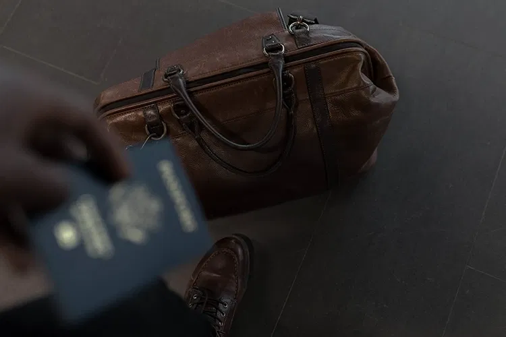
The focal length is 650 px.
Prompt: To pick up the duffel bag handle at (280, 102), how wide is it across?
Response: about 17.9cm

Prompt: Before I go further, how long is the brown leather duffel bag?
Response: about 48.3cm

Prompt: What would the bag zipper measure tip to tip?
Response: about 42.8cm

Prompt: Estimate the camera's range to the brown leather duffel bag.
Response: about 103.4cm

